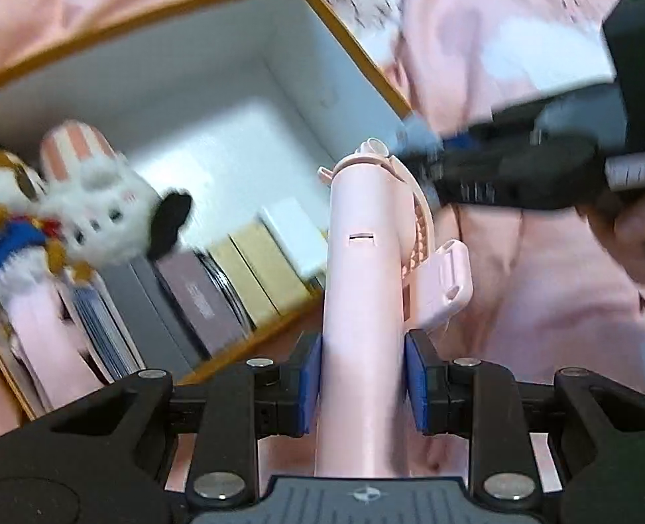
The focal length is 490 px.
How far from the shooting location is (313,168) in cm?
42.1

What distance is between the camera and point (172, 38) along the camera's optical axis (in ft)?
1.067

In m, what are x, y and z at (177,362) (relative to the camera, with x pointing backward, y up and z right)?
(-0.262, -0.056, -0.081)

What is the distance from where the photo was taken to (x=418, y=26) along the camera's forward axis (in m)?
0.496

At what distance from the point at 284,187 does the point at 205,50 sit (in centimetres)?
13.1

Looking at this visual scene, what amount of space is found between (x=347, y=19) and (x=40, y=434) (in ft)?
1.734

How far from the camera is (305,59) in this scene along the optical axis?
386 mm

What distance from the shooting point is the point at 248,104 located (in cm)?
42.0

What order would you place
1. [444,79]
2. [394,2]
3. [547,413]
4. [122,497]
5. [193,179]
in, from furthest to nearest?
[394,2], [444,79], [193,179], [547,413], [122,497]

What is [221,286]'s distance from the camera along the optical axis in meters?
0.295

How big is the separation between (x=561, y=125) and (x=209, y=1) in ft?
0.833

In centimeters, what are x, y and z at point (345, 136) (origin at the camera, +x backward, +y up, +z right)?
(-39.9, 10.3, 1.8)

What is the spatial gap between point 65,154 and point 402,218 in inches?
9.48

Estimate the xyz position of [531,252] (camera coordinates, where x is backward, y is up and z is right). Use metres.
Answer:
(-0.377, 0.006, 0.169)

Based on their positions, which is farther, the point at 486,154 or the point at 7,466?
the point at 486,154

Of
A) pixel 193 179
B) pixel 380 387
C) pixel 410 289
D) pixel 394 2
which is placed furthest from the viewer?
pixel 394 2

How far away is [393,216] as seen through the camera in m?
0.168

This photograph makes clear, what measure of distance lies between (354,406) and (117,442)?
0.065 m

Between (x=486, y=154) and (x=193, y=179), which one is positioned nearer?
(x=486, y=154)

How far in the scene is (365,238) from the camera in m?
0.158

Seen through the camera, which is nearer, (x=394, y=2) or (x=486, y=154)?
(x=486, y=154)

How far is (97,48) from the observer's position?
0.283 m
